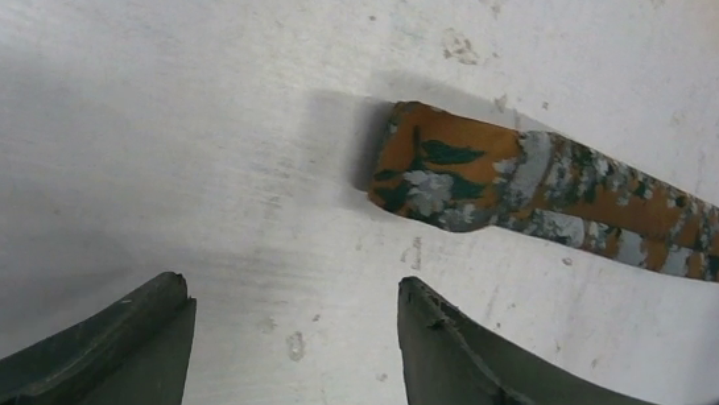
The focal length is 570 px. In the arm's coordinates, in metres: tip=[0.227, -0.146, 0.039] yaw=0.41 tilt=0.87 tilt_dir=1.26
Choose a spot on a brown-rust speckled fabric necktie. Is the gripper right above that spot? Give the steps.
Brown-rust speckled fabric necktie: pixel (471, 174)
Spot straight below the gripper: (230, 253)
Gap right in the image ≈ 0.073 m
Gap up in the image ≈ 0.022 m
Image right, in the arm's axes = (cos(yaw), sin(yaw)) = (cos(0.41), sin(0.41)) = (0.917, 0.399)
Image up, in the arm's axes = (-sin(yaw), cos(yaw)) = (-0.399, 0.917)
Move = gap right · image right + gap up · image up = 0.073 · (0.917, 0.399) + 0.022 · (-0.399, 0.917) = (0.058, 0.049) m
New position = tip + move = (0.227, -0.146) + (0.058, 0.049) = (0.285, -0.097) m
Length of the move = √(0.058² + 0.049²) = 0.076 m
Lined up (within 0.02 m)? 0.076 ≥ 0.02, so no
